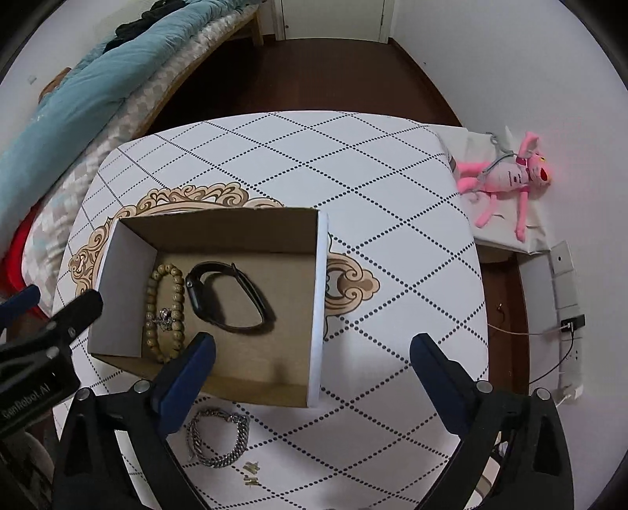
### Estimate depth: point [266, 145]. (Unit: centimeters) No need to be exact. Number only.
27

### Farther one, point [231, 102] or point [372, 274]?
point [231, 102]

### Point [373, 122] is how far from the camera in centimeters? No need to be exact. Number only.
28

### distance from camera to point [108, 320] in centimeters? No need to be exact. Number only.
14

